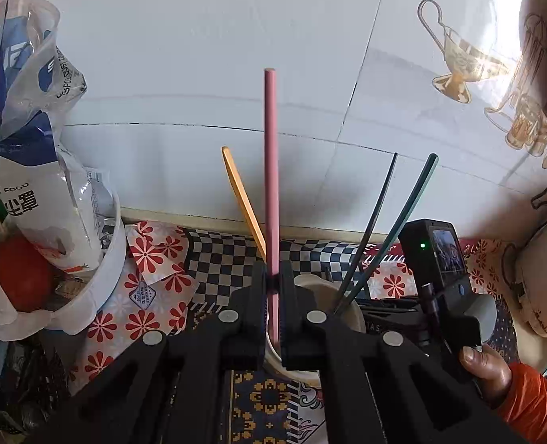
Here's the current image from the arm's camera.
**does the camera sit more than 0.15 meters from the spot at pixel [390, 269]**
Yes

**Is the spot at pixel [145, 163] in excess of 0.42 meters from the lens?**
No

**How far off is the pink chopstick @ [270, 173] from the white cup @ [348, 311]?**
Approx. 0.157 meters

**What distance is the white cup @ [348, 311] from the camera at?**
Approx. 0.203 meters

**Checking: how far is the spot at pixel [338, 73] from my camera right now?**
Approx. 0.167 meters

